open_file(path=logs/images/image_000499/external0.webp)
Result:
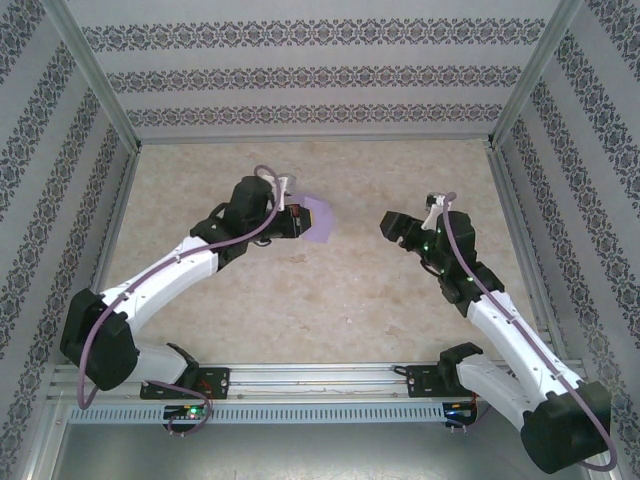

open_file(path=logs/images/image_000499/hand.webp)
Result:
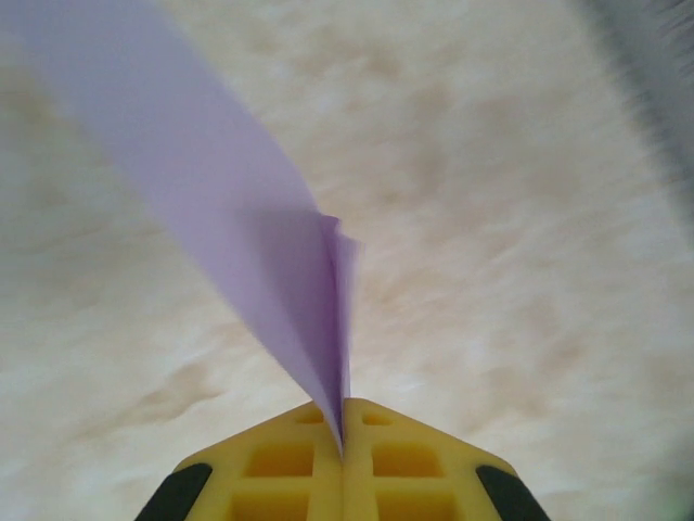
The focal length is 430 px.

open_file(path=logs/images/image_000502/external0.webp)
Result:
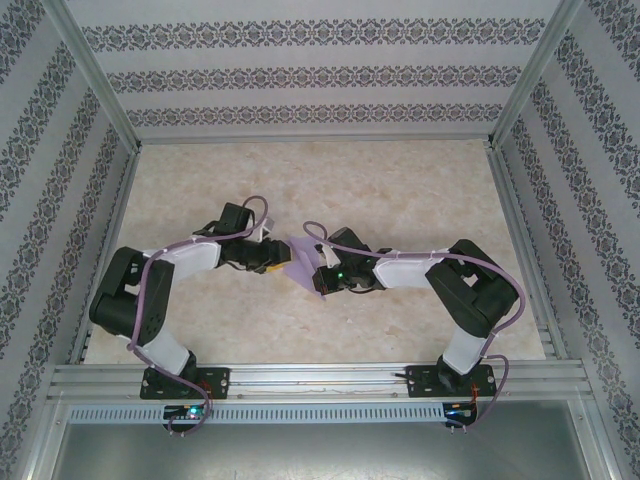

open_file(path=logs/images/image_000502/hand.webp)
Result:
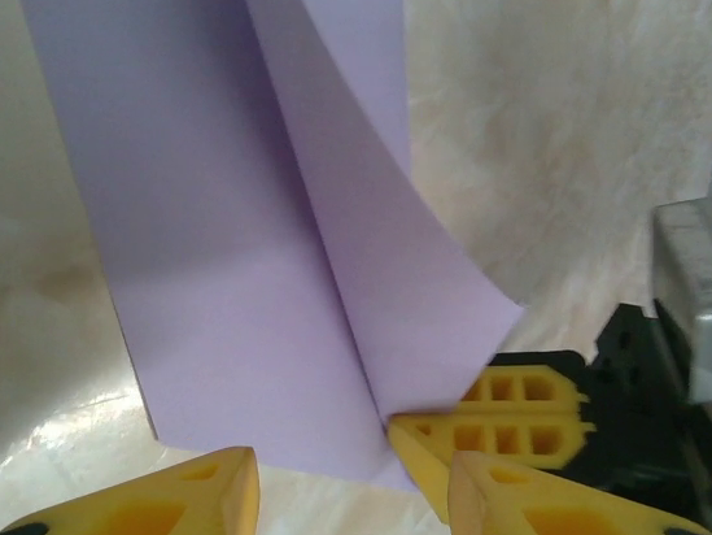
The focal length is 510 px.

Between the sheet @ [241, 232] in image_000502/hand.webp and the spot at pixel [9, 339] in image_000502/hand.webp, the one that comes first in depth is the spot at pixel [9, 339] in image_000502/hand.webp.
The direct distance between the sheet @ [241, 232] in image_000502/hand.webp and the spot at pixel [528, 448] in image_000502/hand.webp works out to 11 cm.
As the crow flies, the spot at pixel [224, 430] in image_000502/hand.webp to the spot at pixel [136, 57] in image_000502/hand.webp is 9 cm.
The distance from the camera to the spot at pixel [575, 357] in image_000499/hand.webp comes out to 39 cm.
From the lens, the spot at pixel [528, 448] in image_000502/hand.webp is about 16 cm away.
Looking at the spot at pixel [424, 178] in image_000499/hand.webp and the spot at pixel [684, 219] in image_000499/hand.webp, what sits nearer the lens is the spot at pixel [424, 178] in image_000499/hand.webp.
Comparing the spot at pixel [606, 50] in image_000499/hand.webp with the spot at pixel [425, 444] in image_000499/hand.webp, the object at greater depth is the spot at pixel [606, 50] in image_000499/hand.webp.
